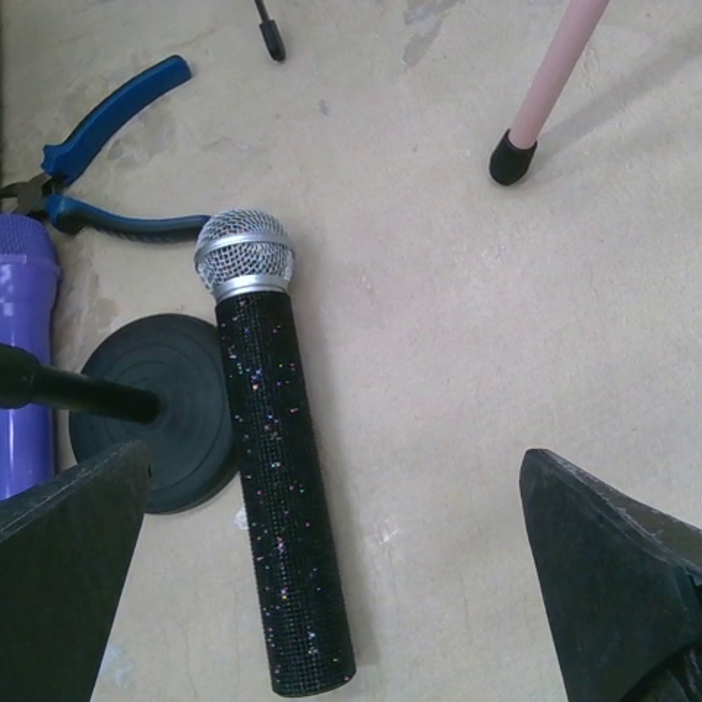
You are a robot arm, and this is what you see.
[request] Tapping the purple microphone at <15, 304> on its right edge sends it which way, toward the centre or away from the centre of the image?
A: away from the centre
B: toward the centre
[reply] A: away from the centre
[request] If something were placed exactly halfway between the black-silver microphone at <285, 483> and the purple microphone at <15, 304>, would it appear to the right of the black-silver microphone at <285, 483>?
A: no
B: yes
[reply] A: no
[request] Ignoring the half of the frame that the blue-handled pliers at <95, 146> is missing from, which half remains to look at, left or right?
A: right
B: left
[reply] B: left
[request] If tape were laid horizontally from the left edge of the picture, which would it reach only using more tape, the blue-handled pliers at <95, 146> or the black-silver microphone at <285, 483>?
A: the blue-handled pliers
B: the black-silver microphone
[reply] B: the black-silver microphone
